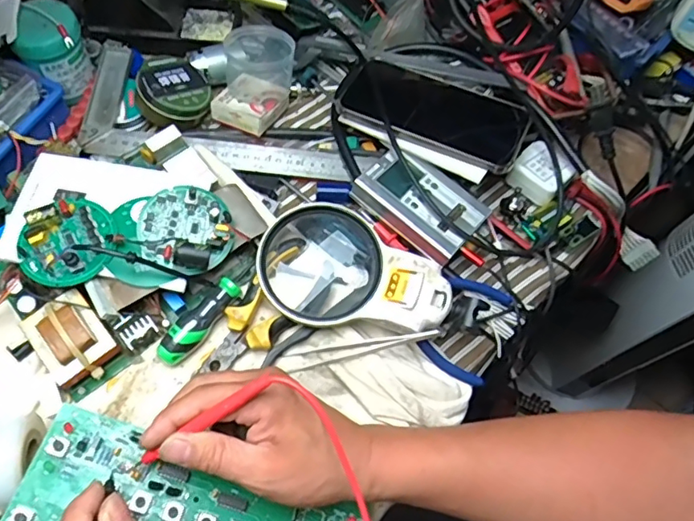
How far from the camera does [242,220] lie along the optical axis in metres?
0.441

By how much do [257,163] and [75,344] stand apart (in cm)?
22.0

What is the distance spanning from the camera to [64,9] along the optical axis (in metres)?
0.480

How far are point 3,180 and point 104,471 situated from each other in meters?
0.260

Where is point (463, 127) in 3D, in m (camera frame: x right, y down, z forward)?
(0.114, -0.130, 0.551)

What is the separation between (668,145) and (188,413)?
0.514 m

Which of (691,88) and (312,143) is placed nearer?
(312,143)

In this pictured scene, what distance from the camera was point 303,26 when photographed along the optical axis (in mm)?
547

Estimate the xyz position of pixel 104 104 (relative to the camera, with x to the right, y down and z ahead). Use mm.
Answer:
(-222, -142, 496)

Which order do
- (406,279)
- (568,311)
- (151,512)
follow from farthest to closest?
(568,311), (406,279), (151,512)

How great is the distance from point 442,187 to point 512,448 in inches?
8.75

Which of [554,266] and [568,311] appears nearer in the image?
[554,266]

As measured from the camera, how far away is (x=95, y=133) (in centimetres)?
48.1

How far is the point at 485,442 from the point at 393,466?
0.061m

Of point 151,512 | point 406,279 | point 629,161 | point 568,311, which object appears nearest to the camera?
point 151,512

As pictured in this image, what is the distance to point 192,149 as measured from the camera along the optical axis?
463 mm

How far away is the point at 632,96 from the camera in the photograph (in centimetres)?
55.6

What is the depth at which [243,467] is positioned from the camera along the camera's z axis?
1.073ft

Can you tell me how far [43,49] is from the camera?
0.465 m

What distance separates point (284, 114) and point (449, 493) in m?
0.371

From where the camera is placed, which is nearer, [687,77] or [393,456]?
[393,456]

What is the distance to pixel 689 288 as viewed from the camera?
0.748m

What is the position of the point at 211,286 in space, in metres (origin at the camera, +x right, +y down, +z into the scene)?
(-0.107, 0.021, 0.433)
